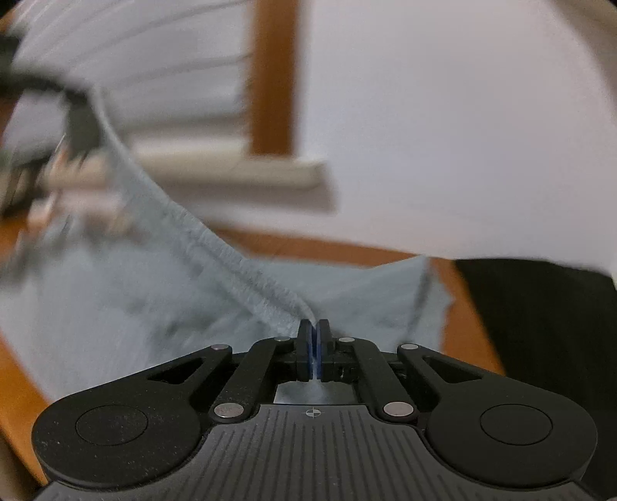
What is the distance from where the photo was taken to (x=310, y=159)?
0.350 metres

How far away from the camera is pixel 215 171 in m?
0.355

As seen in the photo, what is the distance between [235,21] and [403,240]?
0.411 metres

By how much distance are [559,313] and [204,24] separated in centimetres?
62.6

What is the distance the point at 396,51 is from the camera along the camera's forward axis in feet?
0.880

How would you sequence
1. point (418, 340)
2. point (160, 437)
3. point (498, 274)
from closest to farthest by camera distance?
1. point (160, 437)
2. point (418, 340)
3. point (498, 274)

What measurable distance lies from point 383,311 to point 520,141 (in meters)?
0.281

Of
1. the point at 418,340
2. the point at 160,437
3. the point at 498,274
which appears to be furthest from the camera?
the point at 498,274

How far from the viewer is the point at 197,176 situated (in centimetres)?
37.1

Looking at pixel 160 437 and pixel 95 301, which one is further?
pixel 95 301

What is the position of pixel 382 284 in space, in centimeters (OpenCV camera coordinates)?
(6.4, 2.5, 26.9)

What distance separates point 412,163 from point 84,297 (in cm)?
42.2

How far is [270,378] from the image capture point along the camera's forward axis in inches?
2.99

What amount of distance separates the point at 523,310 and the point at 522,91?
0.268 metres

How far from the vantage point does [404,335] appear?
0.230 m

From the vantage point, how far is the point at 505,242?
0.341 m

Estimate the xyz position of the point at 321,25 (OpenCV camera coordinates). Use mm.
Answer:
(8, -285, 271)

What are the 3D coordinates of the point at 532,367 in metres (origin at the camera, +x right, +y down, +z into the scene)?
(0.188, 0.096, 0.185)

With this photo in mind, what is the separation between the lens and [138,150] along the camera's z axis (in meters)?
0.441

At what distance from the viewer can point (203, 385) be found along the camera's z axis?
0.216 feet

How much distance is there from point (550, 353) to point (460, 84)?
310 millimetres

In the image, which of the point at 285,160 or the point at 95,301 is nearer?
the point at 95,301

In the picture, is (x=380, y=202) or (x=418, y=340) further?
(x=380, y=202)
